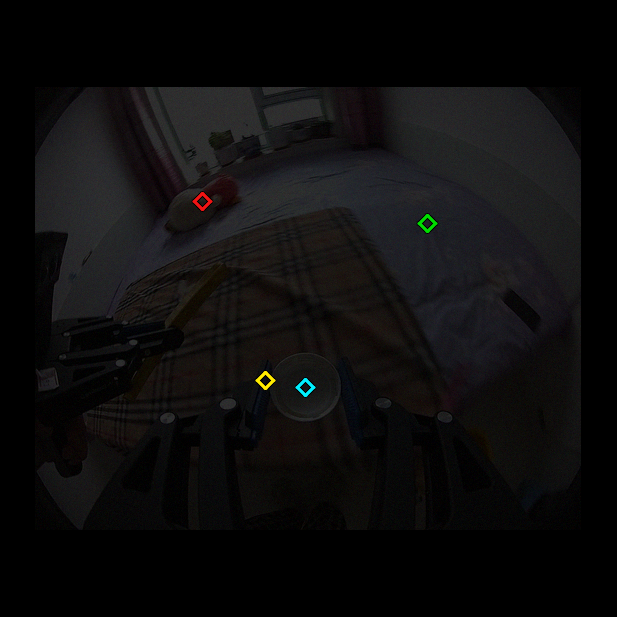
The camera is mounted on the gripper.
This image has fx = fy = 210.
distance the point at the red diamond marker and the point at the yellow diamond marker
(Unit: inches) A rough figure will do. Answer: 51
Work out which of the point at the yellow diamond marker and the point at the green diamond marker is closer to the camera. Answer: point at the yellow diamond marker
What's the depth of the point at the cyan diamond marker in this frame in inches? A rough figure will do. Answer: 4
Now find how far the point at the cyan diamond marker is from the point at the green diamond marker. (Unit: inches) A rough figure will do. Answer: 33
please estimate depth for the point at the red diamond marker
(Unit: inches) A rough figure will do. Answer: 40
